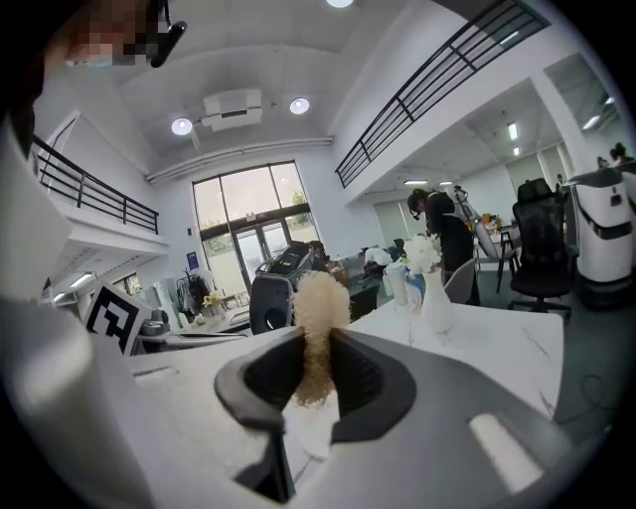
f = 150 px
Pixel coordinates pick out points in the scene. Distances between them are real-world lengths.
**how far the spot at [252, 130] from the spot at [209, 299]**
5.22 metres

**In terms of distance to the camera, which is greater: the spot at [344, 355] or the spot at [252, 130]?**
the spot at [252, 130]

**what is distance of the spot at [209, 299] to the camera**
1.38 metres

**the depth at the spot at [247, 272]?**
4.11 metres

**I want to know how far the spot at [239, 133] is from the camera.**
3.70 metres

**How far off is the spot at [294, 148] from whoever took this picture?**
4.69 metres

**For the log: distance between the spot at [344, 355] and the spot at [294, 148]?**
6.07 metres

